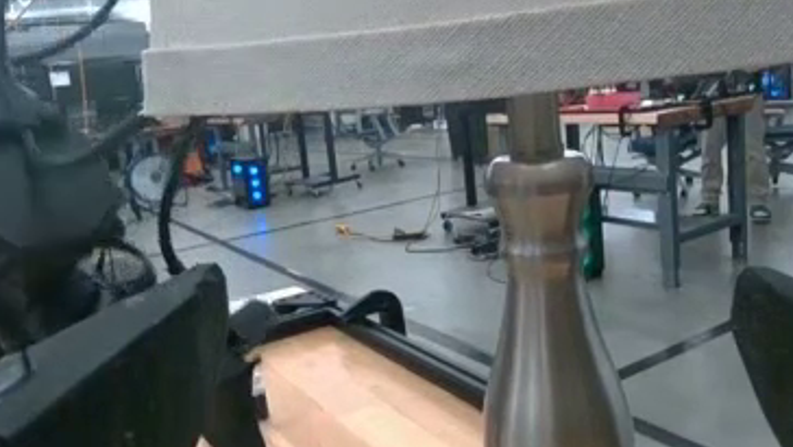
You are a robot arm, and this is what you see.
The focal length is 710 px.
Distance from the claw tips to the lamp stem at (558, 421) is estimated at 6.7 in.
